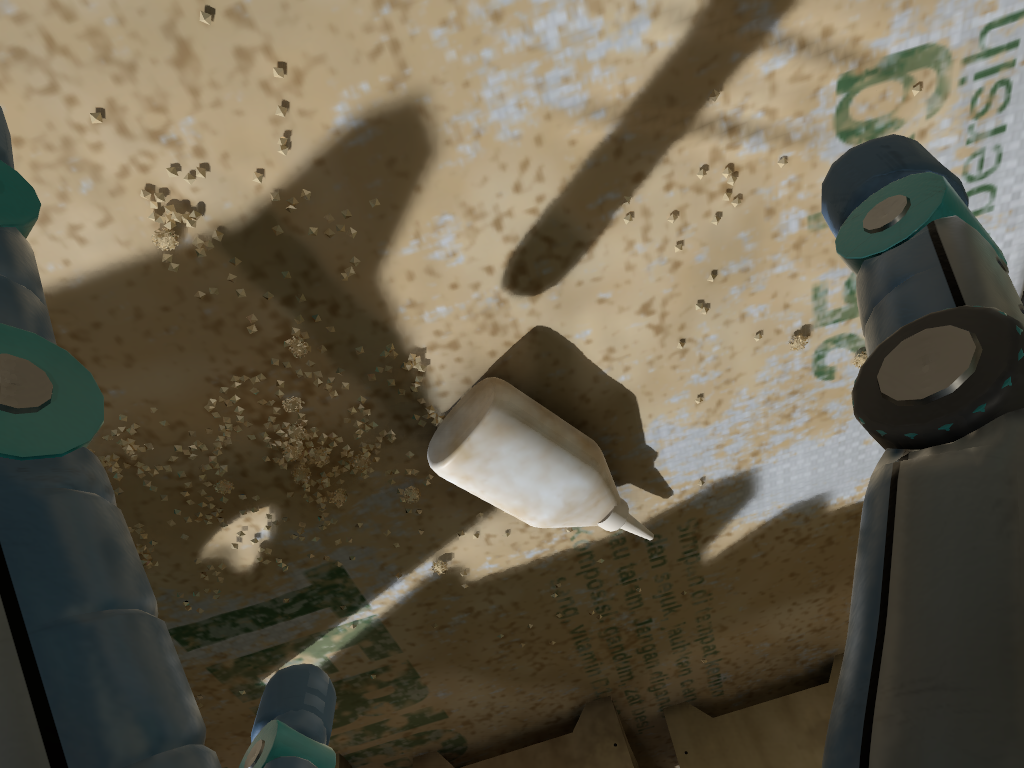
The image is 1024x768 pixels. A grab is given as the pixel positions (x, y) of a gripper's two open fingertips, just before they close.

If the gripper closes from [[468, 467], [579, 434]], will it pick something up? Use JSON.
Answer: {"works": false, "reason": "too_narrow"}

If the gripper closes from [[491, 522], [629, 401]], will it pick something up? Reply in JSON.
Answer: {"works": true}

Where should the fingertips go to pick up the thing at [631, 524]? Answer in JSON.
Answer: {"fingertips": [[507, 518], [624, 413]]}

